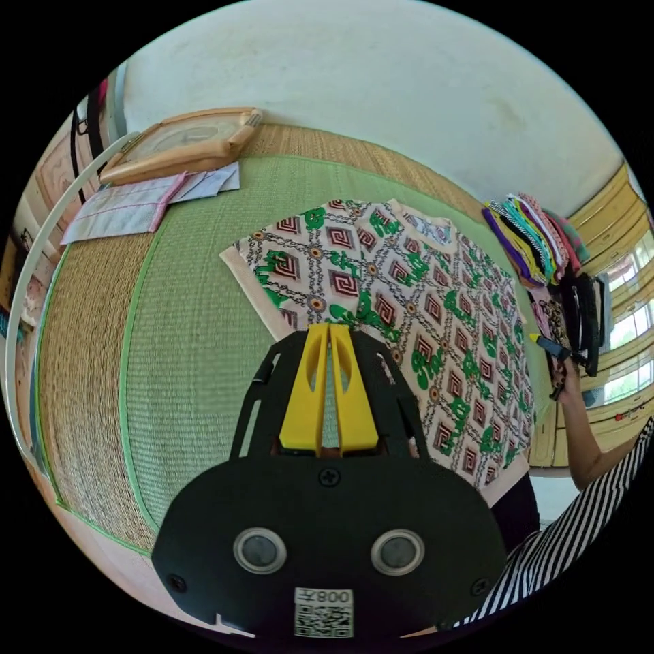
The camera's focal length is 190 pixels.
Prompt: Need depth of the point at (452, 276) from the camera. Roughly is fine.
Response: ~45 cm

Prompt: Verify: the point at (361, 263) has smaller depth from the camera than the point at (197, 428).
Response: No

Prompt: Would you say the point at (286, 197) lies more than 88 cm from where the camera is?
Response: No

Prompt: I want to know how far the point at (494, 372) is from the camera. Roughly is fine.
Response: ~40 cm

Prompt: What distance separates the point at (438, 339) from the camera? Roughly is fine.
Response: ~36 cm

